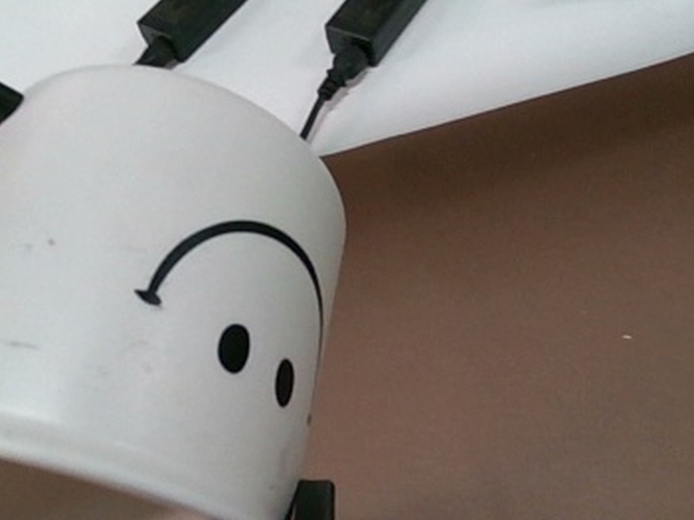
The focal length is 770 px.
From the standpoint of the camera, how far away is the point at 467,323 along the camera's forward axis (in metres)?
0.471

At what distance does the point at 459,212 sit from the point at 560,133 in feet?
0.312

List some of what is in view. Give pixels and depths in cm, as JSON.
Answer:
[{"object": "cup", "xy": [107, 329], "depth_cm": 11.2}]

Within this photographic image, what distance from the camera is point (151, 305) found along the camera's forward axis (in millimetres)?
117

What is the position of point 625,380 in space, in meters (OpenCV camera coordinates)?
(0.158, 0.068, 0.438)

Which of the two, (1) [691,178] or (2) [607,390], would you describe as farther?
(1) [691,178]

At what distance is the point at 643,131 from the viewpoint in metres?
0.526

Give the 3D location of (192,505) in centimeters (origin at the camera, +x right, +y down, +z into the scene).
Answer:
(-2.2, 3.5, 11.1)

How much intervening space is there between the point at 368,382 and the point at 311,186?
31.9 centimetres

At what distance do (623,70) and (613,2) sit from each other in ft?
0.237

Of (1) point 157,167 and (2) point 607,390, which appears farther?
(2) point 607,390

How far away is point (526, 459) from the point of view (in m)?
0.424

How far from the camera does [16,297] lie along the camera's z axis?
11.1 centimetres

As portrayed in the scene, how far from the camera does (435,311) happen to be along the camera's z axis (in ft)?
1.572

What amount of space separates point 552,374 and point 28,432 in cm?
38.3

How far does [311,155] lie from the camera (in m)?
0.158

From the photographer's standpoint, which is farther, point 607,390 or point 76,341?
point 607,390

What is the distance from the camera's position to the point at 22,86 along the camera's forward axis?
654mm
